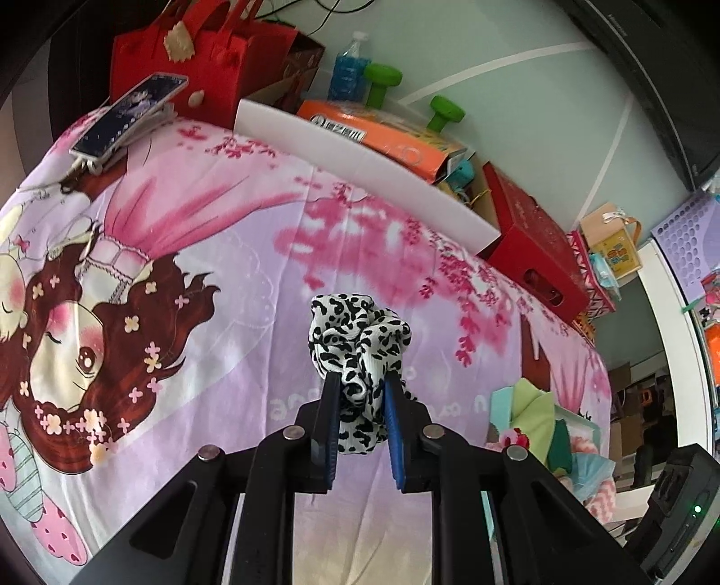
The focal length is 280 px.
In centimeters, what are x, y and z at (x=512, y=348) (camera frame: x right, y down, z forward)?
(20.0, 5.1, 31.8)

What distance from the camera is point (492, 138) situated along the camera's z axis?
494 mm

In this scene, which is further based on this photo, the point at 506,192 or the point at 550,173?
the point at 550,173

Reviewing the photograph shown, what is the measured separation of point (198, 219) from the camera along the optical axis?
20.4 cm

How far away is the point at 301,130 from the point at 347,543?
42.2 centimetres

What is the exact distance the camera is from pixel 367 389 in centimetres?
11.3

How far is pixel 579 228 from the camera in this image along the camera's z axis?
1.924ft

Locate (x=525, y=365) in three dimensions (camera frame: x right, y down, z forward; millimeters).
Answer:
(224, 75, 318)

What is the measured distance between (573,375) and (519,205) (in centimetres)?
34.6

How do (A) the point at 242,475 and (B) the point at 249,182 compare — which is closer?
(A) the point at 242,475

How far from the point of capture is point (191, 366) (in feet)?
0.52

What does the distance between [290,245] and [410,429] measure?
0.645ft

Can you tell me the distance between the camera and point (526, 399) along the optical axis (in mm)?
244

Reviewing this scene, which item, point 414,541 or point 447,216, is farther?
point 447,216

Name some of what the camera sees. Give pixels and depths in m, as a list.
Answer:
- leopard scrunchie (356, 342): 0.125 m

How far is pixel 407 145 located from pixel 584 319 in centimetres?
66.1

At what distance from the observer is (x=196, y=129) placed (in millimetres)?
249

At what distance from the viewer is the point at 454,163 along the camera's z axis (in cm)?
34.3
